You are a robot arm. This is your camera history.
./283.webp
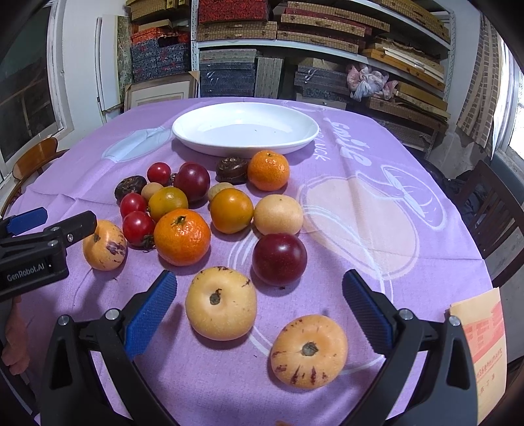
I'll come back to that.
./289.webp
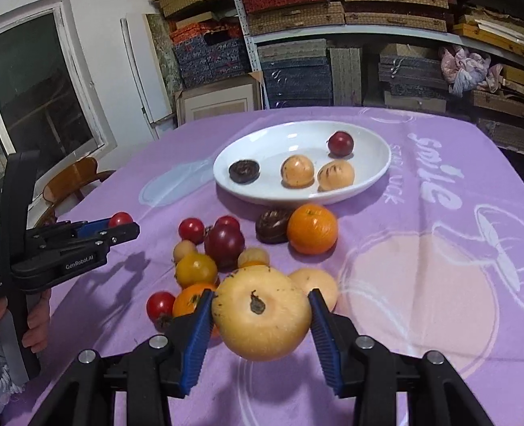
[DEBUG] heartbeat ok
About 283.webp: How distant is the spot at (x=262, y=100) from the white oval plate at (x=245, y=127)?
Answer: 31.5 centimeters
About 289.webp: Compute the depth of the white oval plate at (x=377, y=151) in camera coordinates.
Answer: 32.4 centimeters
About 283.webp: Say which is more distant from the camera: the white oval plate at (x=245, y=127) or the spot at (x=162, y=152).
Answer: the white oval plate at (x=245, y=127)
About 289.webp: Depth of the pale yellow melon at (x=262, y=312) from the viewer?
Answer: 9.1 centimeters
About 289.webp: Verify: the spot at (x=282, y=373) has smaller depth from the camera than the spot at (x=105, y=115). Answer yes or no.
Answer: yes
